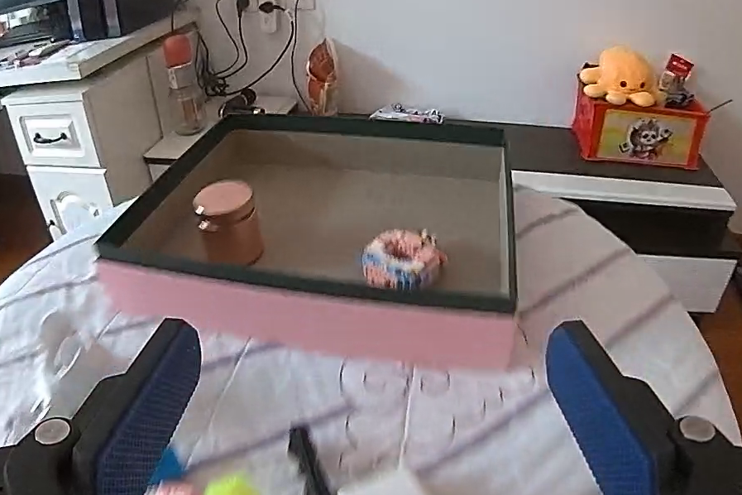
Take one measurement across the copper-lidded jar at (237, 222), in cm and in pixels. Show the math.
Actual span ≈ 4.5 cm
Edges: (199, 230), (258, 218)
Apparent span = √((258 - 199)² + (230 - 218)²) = 60 px
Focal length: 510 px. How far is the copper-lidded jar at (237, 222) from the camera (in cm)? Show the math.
Distance = focal length × actual span / apparent span = 510 × 4.5 / 60 = 38.2 cm
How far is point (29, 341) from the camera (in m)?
0.304
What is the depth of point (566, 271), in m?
0.366
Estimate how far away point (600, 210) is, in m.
1.085
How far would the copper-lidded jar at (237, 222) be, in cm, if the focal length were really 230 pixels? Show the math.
Distance = focal length × actual span / apparent span = 230 × 4.5 / 60 = 17.2 cm
